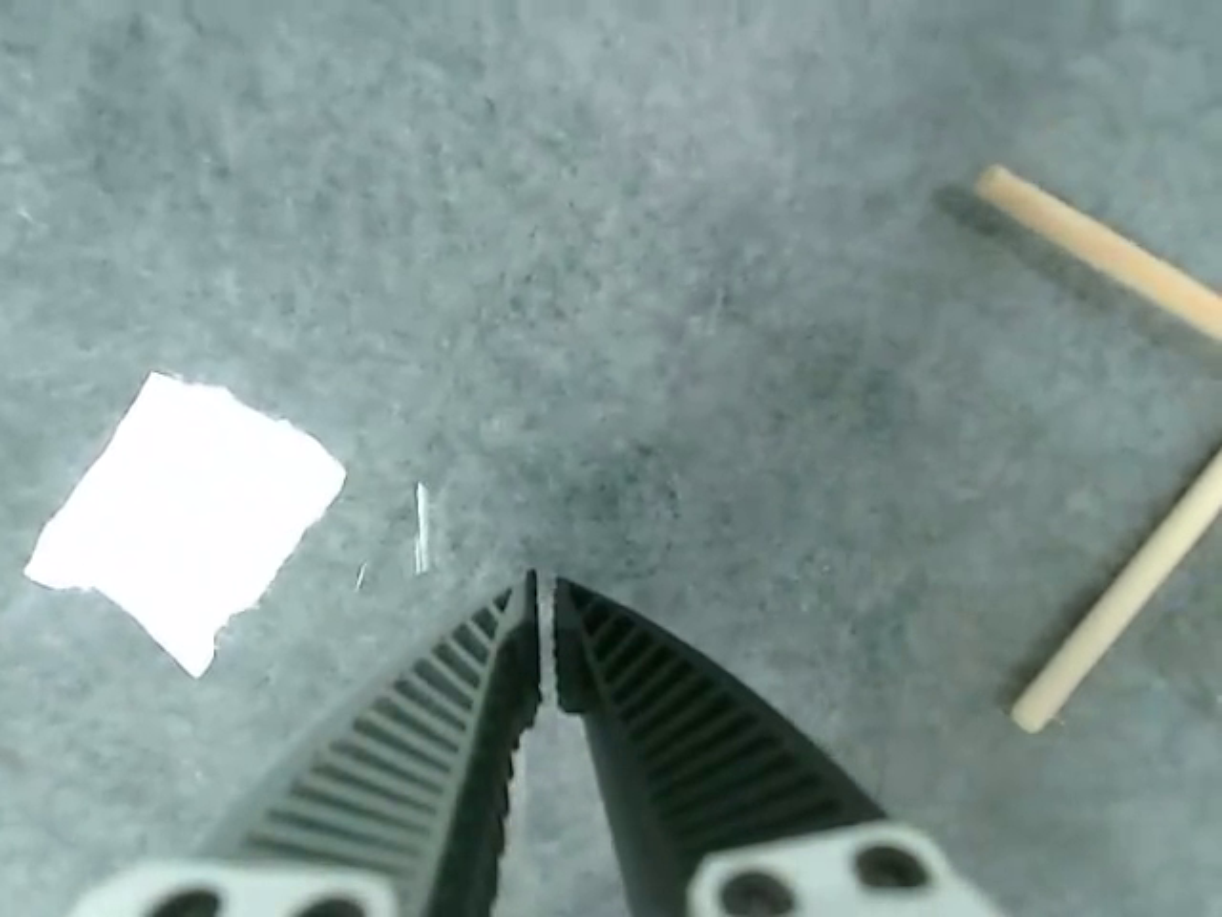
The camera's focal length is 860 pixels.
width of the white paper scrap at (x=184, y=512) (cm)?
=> 3
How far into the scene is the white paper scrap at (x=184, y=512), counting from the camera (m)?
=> 0.14
